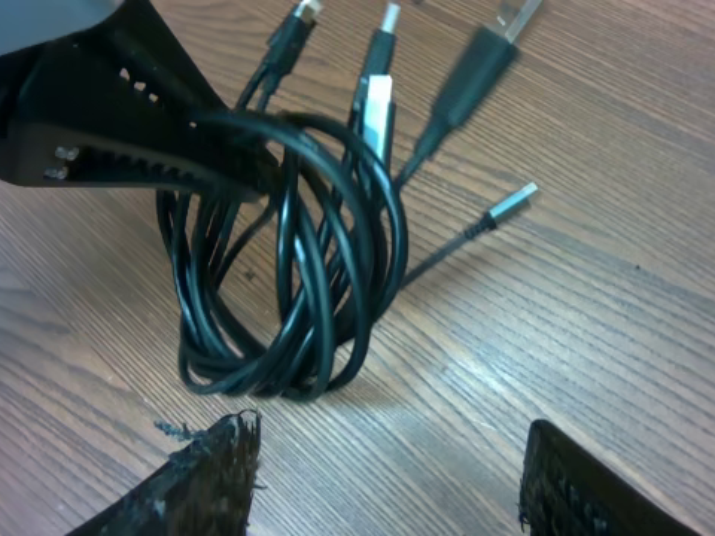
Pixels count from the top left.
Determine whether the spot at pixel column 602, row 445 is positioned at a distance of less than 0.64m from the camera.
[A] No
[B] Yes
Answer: [B]
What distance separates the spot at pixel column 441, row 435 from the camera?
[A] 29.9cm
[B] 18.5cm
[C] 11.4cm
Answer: [A]
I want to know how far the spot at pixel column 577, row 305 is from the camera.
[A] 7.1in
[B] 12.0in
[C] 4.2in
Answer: [B]
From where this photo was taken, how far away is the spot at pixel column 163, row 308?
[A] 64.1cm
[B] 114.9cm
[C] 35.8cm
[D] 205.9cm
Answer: [C]
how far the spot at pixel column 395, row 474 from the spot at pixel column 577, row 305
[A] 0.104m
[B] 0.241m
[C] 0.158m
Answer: [C]
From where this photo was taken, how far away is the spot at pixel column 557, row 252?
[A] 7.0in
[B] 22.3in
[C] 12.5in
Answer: [C]
